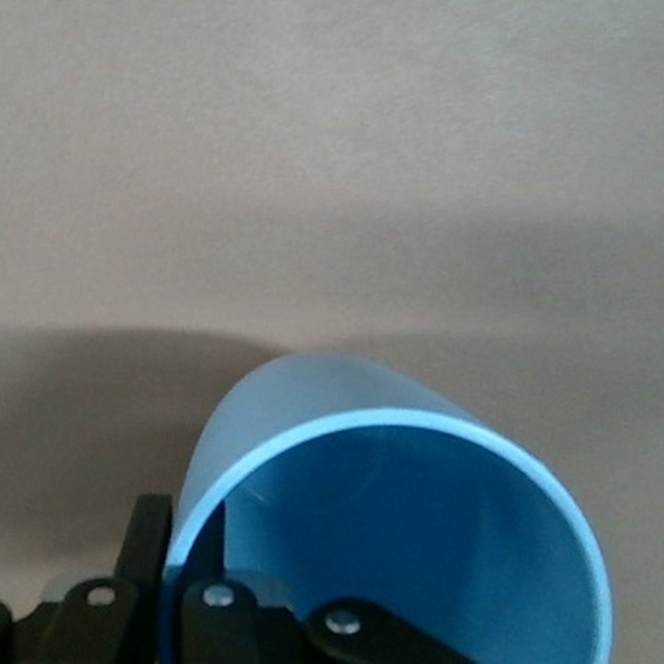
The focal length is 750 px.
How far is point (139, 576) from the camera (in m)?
0.13
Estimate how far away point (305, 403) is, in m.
0.14
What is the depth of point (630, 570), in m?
0.27
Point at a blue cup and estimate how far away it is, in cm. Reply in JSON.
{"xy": [358, 485], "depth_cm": 22.4}
